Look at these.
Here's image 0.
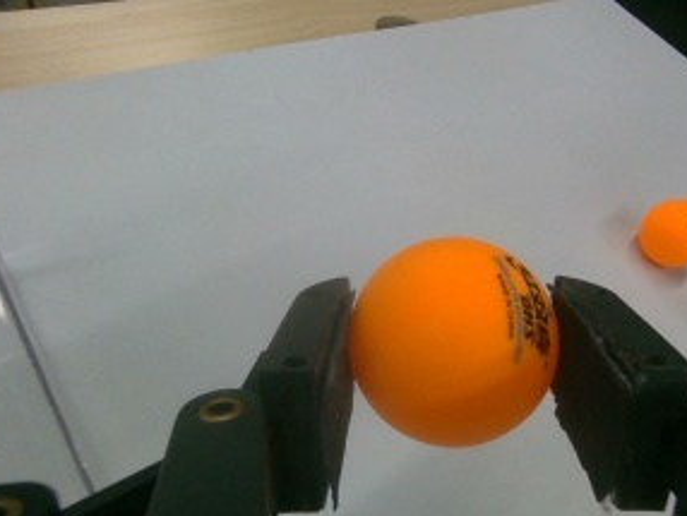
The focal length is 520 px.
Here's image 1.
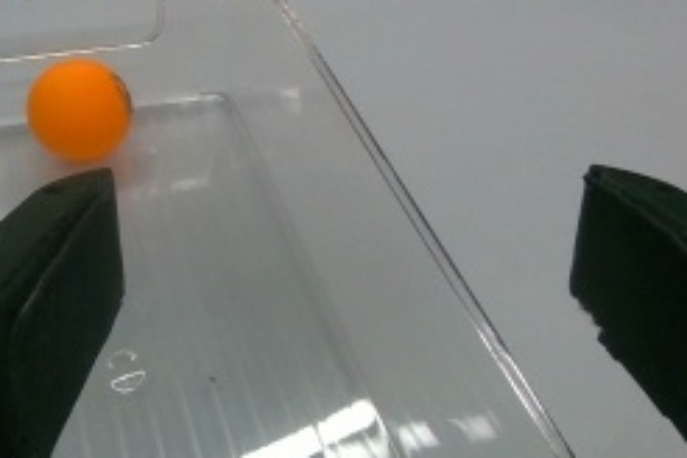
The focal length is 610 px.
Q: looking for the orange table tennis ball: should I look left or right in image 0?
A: right
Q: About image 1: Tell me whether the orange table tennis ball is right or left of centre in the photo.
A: left
